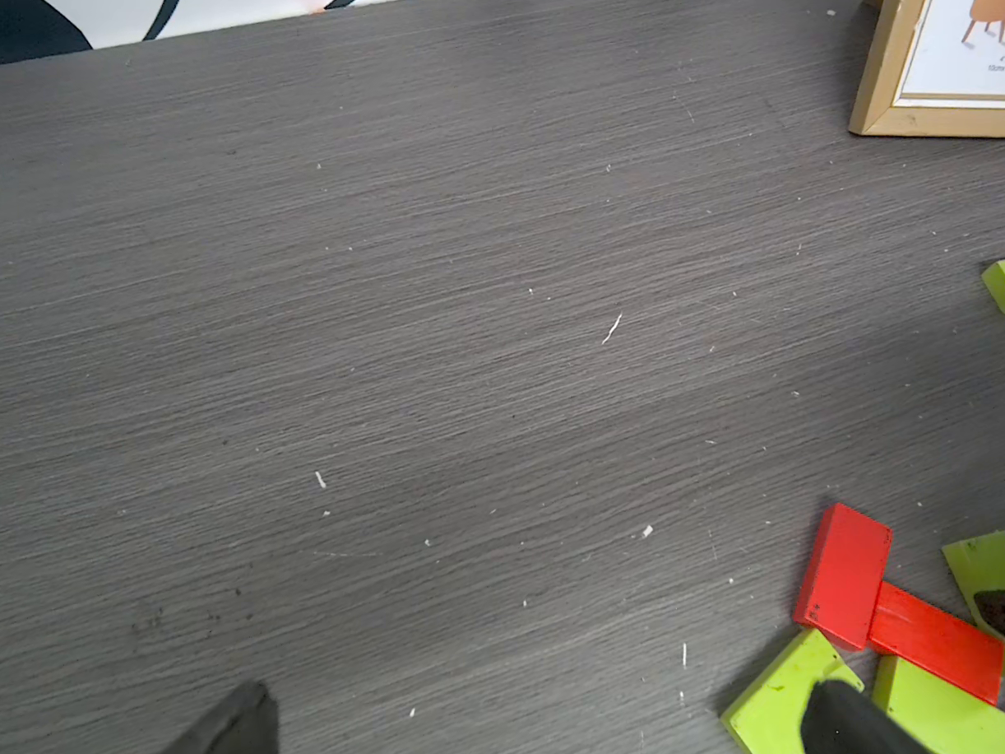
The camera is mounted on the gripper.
Operator: Width of the red block @ [914, 631] greater than 10mm? Format: JSON
Robot: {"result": true}
